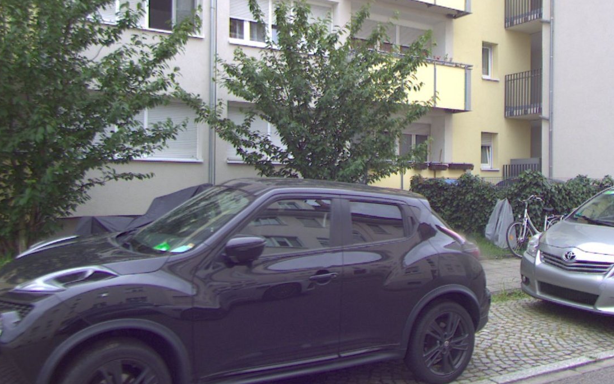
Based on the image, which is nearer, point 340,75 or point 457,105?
point 340,75

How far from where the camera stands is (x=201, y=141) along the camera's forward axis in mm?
12855

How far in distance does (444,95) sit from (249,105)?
6.30 m

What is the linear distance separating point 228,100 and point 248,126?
2338mm

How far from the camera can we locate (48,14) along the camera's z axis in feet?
23.5

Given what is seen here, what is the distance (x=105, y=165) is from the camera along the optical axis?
1187 cm

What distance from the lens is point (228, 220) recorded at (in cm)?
373

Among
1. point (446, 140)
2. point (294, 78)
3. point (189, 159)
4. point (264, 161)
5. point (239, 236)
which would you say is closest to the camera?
point (239, 236)

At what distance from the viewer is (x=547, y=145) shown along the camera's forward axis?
16.1 meters

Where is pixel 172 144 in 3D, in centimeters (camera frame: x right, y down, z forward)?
(-312, -107, 1285)

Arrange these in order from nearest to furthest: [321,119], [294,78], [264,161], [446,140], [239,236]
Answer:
[239,236]
[294,78]
[321,119]
[264,161]
[446,140]

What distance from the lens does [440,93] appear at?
15.4 meters

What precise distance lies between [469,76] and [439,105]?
1.56m

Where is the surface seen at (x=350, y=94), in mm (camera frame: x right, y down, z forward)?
(923, -1950, 11477)

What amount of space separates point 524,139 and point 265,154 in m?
9.54

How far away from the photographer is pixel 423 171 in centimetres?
1378

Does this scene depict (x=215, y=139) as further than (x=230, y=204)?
Yes

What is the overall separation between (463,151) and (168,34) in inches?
431

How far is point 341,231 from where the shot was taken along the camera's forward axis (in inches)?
163

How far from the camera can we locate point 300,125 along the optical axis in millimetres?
11736

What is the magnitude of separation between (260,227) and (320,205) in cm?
121

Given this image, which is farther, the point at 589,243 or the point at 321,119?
the point at 321,119

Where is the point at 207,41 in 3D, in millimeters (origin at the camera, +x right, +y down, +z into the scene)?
(-2288, -3332, 12760)
